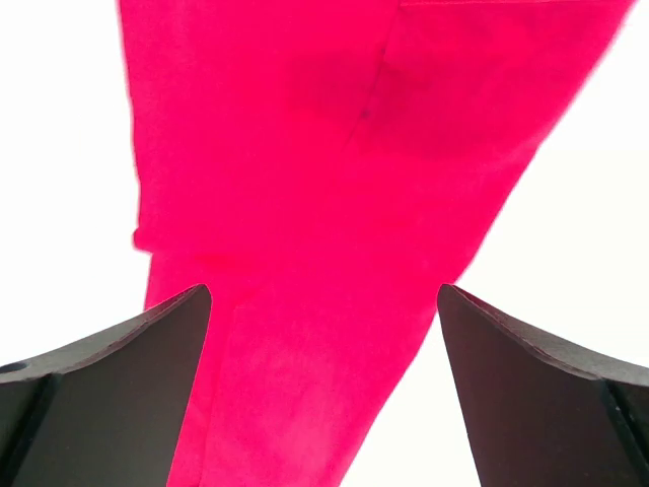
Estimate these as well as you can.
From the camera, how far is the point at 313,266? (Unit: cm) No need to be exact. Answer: Around 28 centimetres
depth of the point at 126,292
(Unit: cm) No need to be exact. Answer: Around 33 centimetres
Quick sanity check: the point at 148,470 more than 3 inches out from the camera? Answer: Yes
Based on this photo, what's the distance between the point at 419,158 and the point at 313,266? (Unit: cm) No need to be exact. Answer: Around 10 centimetres
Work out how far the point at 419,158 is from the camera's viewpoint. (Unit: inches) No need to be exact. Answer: Around 9 inches
